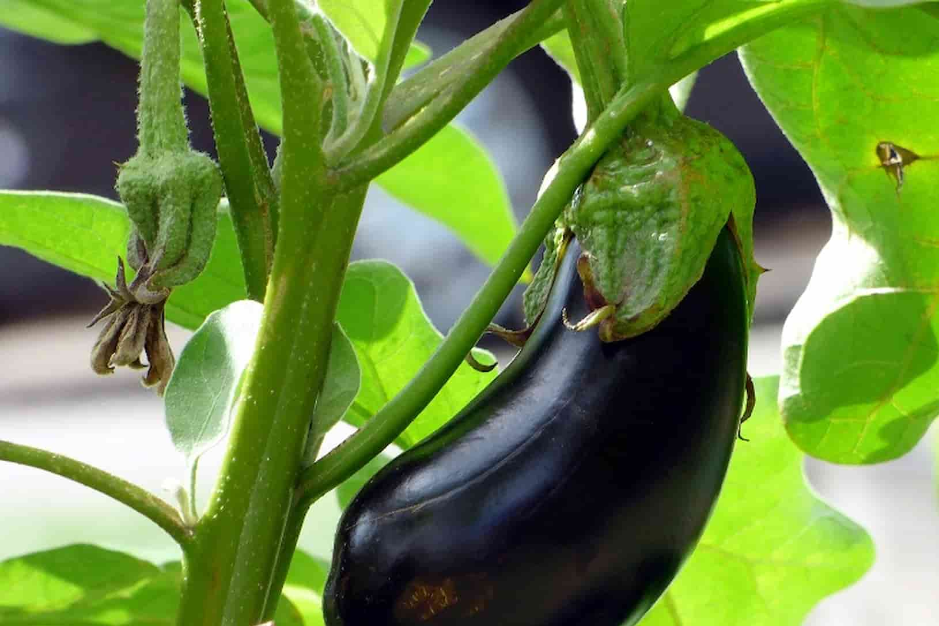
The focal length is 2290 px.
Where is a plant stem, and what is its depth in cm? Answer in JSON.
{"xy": [480, 302], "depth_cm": 47.3}
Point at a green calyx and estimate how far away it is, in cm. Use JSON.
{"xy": [655, 221], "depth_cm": 48.9}
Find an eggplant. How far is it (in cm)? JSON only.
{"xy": [545, 499], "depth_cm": 47.3}
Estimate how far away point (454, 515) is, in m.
0.475
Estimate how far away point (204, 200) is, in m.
0.475
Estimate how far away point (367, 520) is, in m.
0.483
